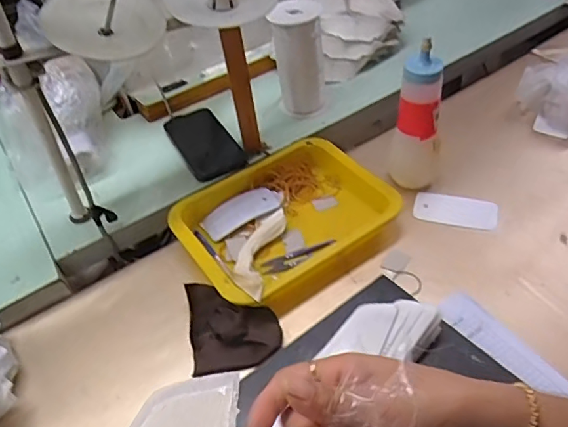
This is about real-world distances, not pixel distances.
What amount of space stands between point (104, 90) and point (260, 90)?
0.783 ft

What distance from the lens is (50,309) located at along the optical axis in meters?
0.604

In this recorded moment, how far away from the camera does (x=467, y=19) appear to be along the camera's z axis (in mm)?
1145

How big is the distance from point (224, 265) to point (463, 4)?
32.61 inches

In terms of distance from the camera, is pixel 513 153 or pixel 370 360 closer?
pixel 370 360

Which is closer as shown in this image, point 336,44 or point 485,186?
point 485,186

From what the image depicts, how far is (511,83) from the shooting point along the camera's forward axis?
80.1 cm

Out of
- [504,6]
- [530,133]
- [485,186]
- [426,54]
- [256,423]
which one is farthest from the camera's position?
[504,6]

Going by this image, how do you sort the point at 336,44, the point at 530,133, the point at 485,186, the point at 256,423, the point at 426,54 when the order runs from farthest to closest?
1. the point at 336,44
2. the point at 530,133
3. the point at 485,186
4. the point at 426,54
5. the point at 256,423

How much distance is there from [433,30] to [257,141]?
705 mm

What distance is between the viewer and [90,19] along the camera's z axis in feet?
1.756

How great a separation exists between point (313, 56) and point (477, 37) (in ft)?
2.122

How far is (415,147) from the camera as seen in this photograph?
726 mm

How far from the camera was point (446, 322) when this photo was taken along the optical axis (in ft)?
1.743

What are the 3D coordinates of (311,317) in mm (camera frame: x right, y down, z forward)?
(31, 117, 570)

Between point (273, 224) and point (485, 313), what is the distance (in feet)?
0.878

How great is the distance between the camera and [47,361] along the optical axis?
1.843ft

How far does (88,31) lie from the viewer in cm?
52.4

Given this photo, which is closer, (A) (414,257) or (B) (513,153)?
(A) (414,257)

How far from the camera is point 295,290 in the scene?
0.597 metres

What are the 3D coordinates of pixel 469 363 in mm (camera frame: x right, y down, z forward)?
(179, 145, 490)

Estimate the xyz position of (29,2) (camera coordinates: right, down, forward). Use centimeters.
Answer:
(-36.4, -30.1, 72.6)

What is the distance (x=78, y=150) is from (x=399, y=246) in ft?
1.490
